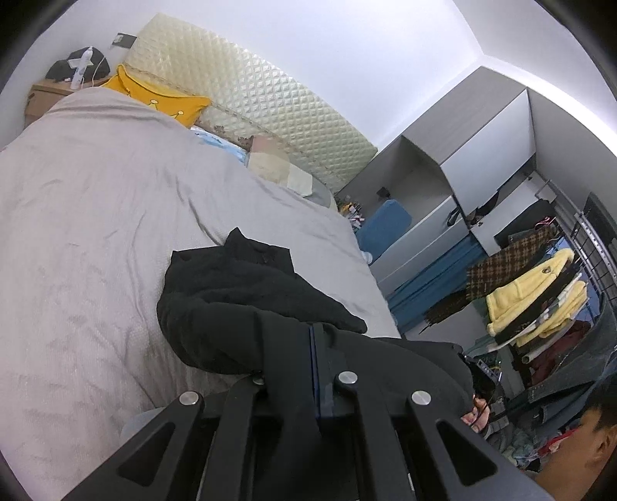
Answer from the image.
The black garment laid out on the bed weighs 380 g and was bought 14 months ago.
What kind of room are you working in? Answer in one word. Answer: Bedroom
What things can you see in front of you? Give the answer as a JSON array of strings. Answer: ["bed", "bedsheet", "headboard", "black garment", "yellow pillow", "blue chair", "hanging clothes", "clothes rack", "cabinet", "person"]
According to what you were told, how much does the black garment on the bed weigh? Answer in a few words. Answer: 380 g
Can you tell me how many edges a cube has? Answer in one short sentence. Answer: A cube has 12 edges.
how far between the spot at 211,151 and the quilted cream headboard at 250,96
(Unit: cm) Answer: 51 cm
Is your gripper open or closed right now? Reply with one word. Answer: Open
